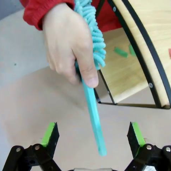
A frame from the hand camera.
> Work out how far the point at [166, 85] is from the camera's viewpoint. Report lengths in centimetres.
15.9 cm
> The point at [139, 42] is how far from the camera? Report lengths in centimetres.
16.8 cm
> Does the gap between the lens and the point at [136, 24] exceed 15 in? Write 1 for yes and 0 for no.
0
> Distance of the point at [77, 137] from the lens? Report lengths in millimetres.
469 mm
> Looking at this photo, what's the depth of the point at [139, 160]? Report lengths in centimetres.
7.7 cm
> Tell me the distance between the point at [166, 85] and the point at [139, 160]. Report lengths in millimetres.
124 mm
